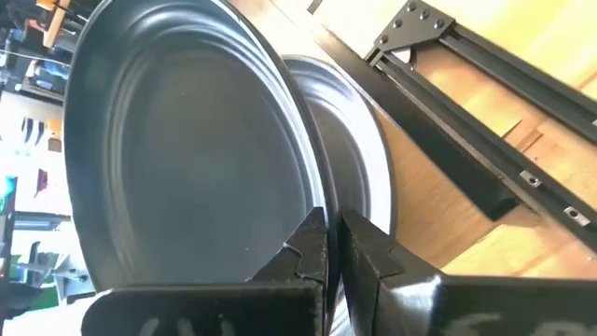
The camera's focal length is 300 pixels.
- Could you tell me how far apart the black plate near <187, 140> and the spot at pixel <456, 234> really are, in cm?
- ~15.5 cm
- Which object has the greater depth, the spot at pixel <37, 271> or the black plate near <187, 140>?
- The spot at pixel <37, 271>
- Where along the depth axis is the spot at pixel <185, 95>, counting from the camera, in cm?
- ~17.6 cm
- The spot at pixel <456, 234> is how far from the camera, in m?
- ~0.136 m
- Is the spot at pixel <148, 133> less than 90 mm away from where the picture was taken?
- No
